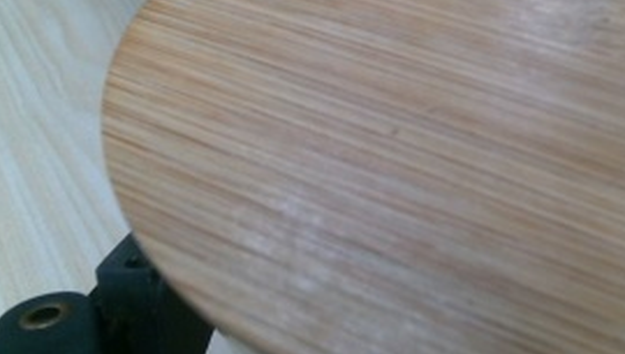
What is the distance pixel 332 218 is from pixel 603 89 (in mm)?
38

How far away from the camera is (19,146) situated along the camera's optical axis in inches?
7.68

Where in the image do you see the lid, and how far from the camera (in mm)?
(452,139), 57 mm

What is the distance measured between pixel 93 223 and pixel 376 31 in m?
0.14

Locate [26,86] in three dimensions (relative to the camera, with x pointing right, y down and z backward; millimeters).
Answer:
(-115, -37, -212)

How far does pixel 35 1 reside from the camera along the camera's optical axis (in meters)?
0.24

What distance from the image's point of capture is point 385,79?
0.06 m

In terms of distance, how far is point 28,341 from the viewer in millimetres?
65

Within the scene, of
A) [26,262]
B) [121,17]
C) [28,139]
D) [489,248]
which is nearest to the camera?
[489,248]

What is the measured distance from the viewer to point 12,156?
0.634ft

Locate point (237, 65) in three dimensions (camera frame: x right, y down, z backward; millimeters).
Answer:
(-9, -14, -64)

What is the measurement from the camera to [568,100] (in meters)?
0.06

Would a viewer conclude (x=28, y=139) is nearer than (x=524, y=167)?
No

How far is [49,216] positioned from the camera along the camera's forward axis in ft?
0.58

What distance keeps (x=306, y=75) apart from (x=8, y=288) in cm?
14.7

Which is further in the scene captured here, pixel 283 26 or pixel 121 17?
pixel 121 17

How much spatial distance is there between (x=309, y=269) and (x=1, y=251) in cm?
15.9

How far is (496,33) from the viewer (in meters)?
0.07
